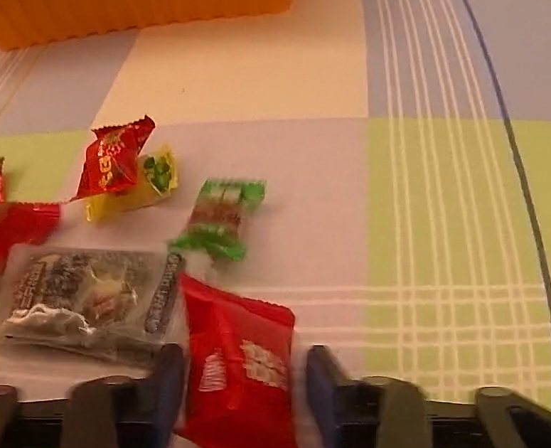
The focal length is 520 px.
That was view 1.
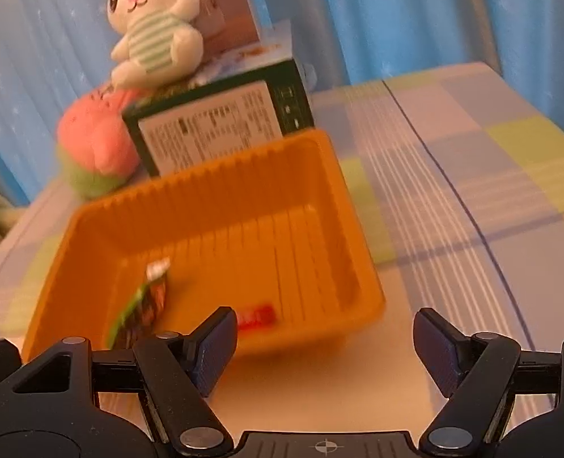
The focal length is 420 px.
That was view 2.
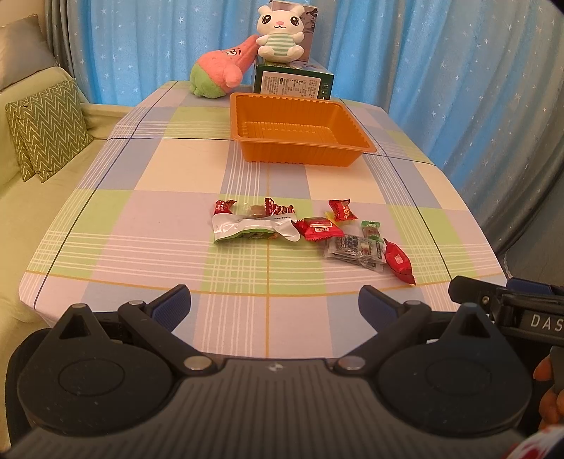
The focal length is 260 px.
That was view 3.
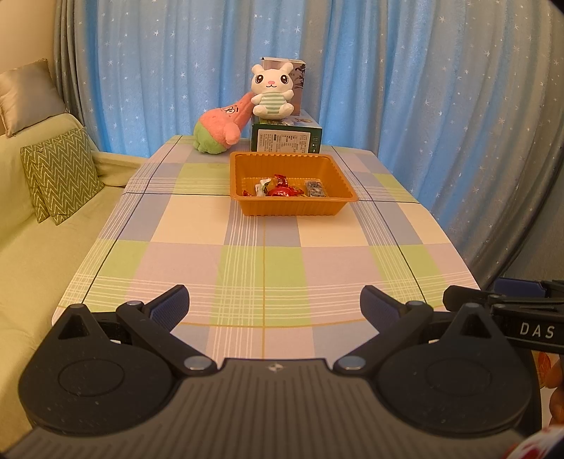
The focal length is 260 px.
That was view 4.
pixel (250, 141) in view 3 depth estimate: 416 mm.
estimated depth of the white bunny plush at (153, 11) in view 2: 413 mm.
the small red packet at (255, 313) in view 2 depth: 319 mm.
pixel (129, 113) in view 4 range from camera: 1172 mm.
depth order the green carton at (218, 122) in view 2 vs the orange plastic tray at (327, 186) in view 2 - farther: The green carton.
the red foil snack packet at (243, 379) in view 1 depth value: 141 mm.
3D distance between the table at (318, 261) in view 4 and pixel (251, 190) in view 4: 267 mm.
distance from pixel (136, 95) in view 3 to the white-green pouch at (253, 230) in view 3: 1231 mm.
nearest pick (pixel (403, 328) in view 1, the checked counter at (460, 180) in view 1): Pixel (403, 328) in view 1.
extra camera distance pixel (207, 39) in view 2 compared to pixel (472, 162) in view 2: 122 mm.
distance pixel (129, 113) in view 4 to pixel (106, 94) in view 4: 193 mm.
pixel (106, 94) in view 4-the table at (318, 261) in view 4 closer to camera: The table at (318, 261) in view 4.
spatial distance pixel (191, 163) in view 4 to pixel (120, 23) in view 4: 984 mm.
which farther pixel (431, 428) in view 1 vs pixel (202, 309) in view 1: Pixel (202, 309) in view 1.
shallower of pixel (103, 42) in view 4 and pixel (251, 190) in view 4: Pixel (251, 190) in view 4.
